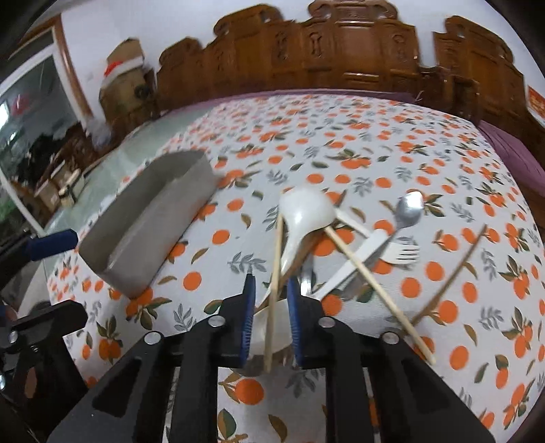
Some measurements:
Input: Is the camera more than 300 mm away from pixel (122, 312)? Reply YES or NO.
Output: NO.
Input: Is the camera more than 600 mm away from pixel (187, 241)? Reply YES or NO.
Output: NO.
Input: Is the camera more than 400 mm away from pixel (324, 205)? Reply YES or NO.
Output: NO.
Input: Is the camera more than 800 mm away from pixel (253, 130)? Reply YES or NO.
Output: NO.
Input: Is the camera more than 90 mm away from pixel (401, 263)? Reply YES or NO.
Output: YES.
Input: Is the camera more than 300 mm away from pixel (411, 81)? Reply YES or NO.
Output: YES.
